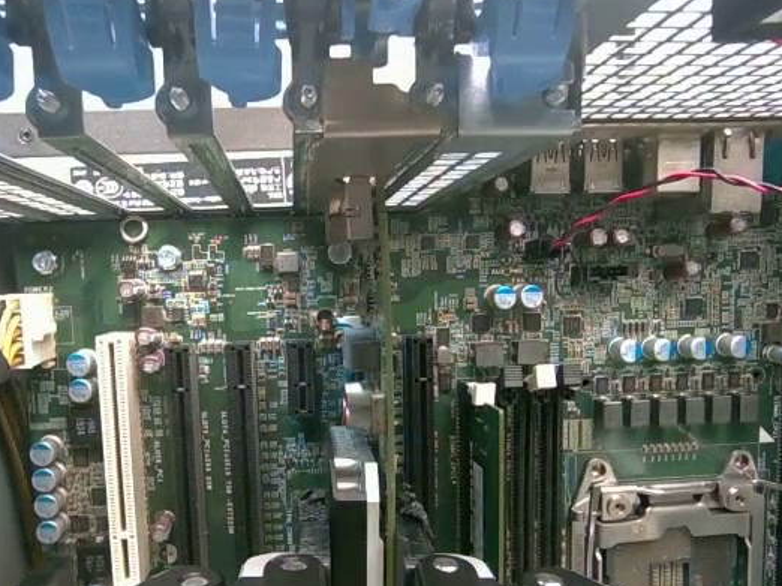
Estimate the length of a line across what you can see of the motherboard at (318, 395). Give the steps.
True size ~ 27.3 cm
Edge pixels: (27, 377), (779, 425)
Apparent size = sqrt((779 - 27)**2 + (425 - 377)**2) = 754 px
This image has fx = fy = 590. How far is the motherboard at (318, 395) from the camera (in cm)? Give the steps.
Distance from the camera = focal length * true size / apparent size = 590 * 27.3 / 754 = 21.4 cm
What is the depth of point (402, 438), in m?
0.208
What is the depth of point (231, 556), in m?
0.210
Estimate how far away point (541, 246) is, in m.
0.204
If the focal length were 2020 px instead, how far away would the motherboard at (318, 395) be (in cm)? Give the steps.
Distance from the camera = focal length * true size / apparent size = 2020 * 27.3 / 754 = 73.1 cm
